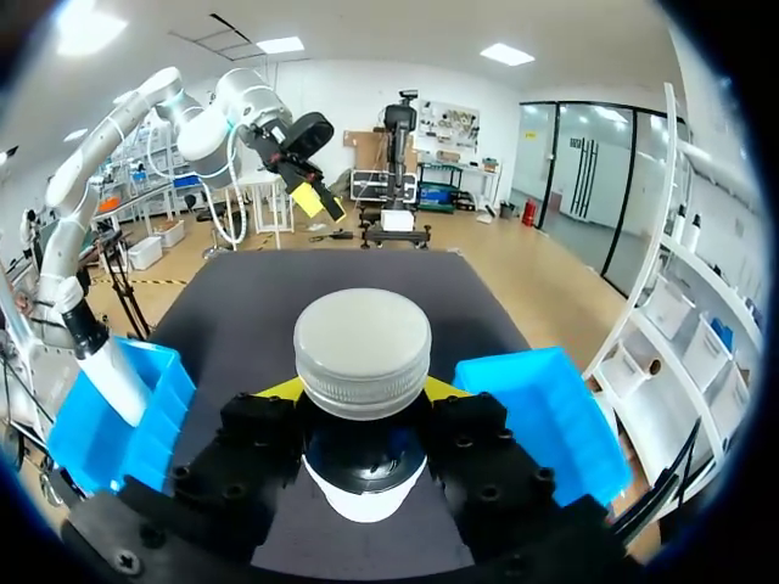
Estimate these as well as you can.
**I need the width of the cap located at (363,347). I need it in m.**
0.041 m

